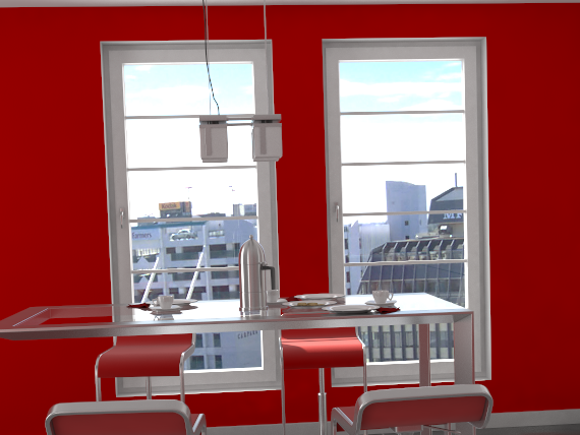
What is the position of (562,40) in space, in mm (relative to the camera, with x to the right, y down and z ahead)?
(1662, -1081, 5559)

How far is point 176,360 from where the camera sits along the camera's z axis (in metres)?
4.07

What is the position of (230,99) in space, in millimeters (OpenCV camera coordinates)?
(-360, -715, 5540)

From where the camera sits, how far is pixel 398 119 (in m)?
5.61

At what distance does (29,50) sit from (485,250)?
117 inches

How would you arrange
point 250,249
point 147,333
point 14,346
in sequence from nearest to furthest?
point 147,333
point 250,249
point 14,346

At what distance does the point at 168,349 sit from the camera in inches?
168

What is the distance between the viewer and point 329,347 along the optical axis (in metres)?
4.19

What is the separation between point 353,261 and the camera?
18.3 ft

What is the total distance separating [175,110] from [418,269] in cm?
179

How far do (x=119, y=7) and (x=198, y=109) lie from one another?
2.41ft

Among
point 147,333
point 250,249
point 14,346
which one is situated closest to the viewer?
point 147,333

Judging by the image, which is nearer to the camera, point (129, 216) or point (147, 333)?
point (147, 333)

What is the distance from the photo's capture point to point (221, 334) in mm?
5535

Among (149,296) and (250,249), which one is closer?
(250,249)

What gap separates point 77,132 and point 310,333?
193 cm

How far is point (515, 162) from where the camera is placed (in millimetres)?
5539

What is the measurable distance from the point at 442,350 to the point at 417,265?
1.83ft

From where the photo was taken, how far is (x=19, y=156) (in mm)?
5328

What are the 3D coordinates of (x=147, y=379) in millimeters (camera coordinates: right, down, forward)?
(-676, 768, 4241)

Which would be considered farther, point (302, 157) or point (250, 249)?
point (302, 157)

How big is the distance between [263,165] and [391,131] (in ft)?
2.69

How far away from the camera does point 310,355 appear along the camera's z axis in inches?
164
